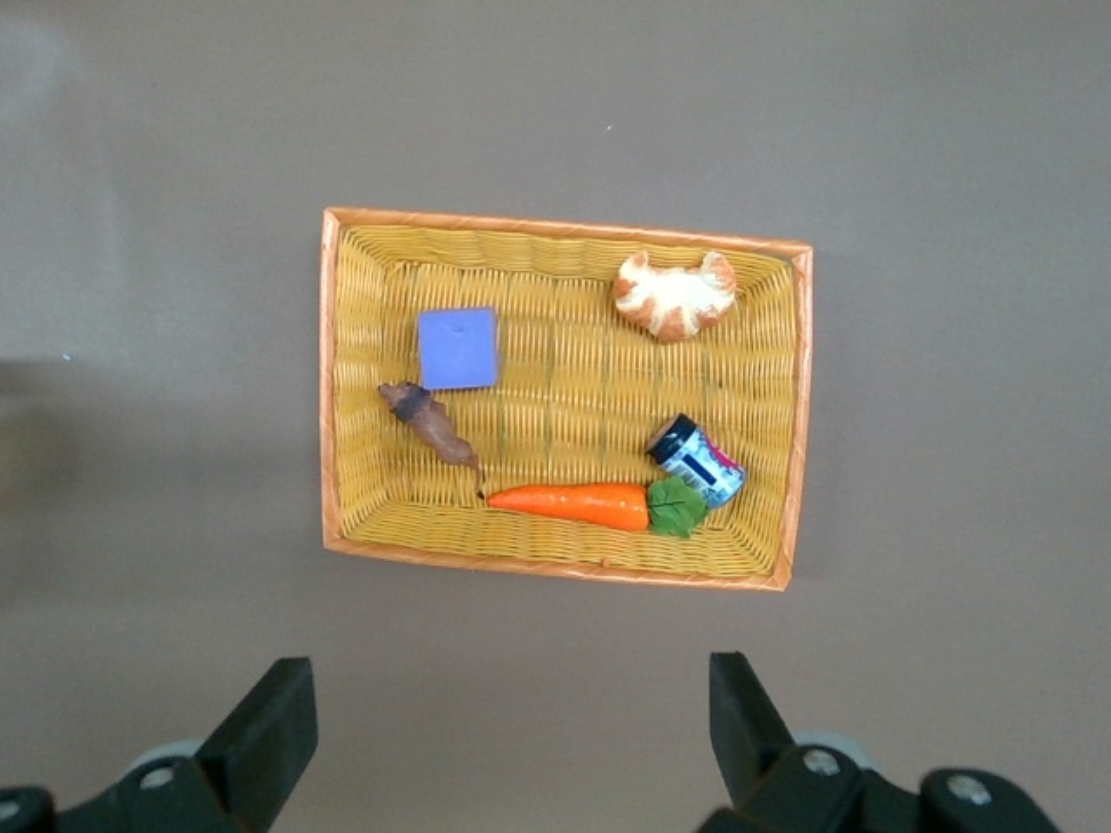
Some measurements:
[request] In three-dimensional space, how far apart are the tan croissant toy located at (672, 302) and the basket located at (587, 386), in centimetres?
[reply] 11.2 cm
[request] What would you say the width of the purple cube located at (457, 339) is, in centimetres?
[reply] 6.1 cm
[request] Planning a pinch grasp: is the basket located at (587, 386) narrower than the 57 cm finger gap? (Y/N)
[reply] Y
